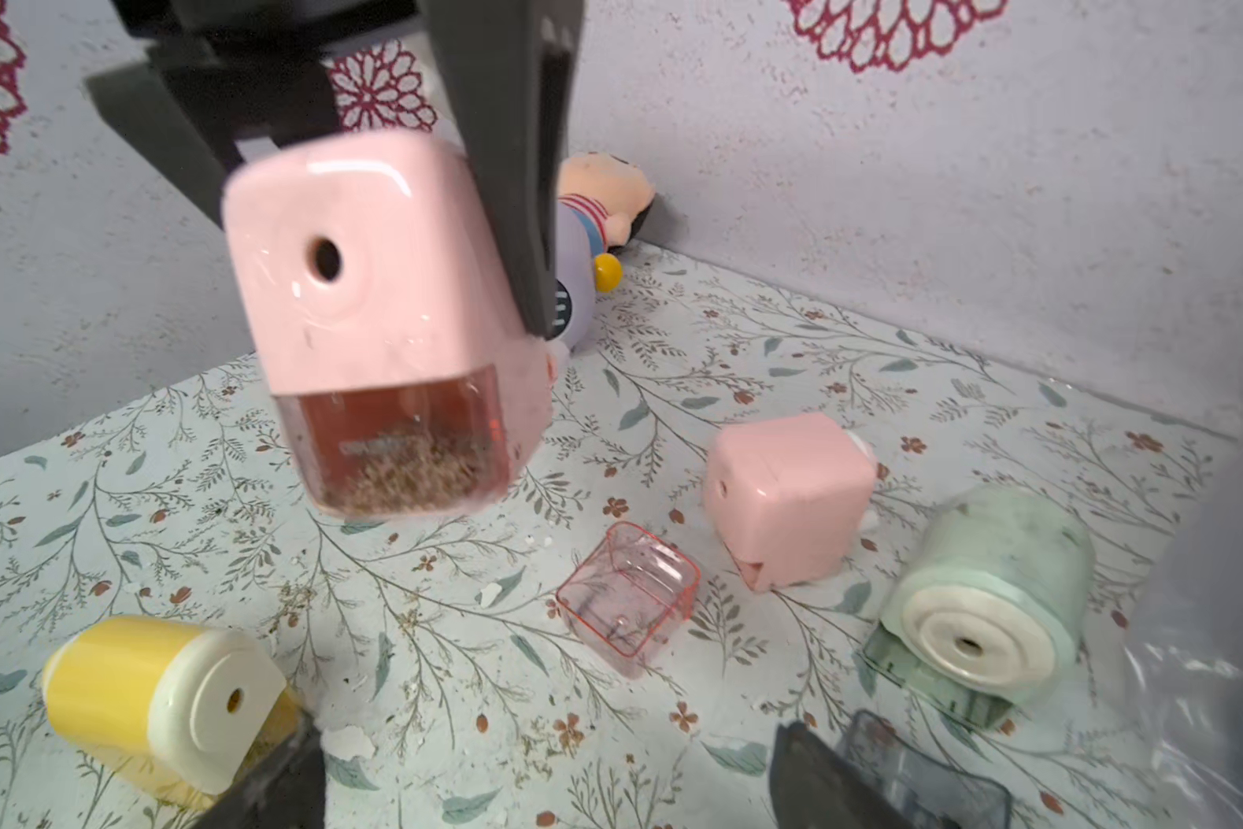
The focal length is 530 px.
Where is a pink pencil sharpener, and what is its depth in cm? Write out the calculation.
Pixel: (791, 474)
Opposite edges: (780, 419), (806, 580)
Apparent size = sqrt((806 - 780)**2 + (580 - 419)**2) = 163 px
True size ~ 8.4 cm
Distance from the camera = focal length * true size / apparent size = 530 * 8.4 / 163 = 27.3 cm
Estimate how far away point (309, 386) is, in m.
0.118
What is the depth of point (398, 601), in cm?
31.0
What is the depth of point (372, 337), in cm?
11.1
